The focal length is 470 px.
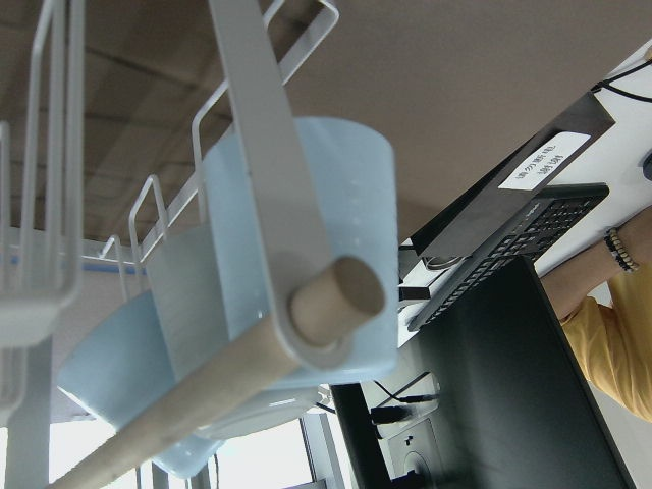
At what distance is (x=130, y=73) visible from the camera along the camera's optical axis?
0.742ft

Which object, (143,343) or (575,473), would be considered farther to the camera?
(575,473)

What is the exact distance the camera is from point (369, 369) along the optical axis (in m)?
0.140

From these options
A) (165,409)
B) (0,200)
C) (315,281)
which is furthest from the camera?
(0,200)

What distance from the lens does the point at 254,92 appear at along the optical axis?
12.6 centimetres

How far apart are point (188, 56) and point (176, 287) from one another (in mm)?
111

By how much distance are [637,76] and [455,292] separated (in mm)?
447

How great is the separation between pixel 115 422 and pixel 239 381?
0.152 m

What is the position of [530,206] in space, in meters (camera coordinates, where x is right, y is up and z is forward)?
(0.274, 0.049, 0.637)

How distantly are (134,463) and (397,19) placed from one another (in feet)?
0.743

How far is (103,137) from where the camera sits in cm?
25.4

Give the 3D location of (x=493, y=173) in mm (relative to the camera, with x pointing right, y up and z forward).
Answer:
(162, 67, 458)

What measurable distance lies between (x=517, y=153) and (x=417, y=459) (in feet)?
1.264

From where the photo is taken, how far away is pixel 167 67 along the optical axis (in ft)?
0.748

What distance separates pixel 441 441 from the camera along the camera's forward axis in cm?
54.3

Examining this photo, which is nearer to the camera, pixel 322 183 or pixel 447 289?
pixel 322 183

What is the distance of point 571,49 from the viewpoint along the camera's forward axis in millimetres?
289

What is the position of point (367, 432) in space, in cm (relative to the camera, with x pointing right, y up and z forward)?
(4.9, -23.1, 57.5)

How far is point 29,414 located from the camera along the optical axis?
0.244m

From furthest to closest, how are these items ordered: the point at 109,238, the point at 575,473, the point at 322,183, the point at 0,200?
the point at 575,473 → the point at 109,238 → the point at 0,200 → the point at 322,183

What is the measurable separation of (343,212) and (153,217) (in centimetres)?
20.5

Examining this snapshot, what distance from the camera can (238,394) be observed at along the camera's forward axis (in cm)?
10.9
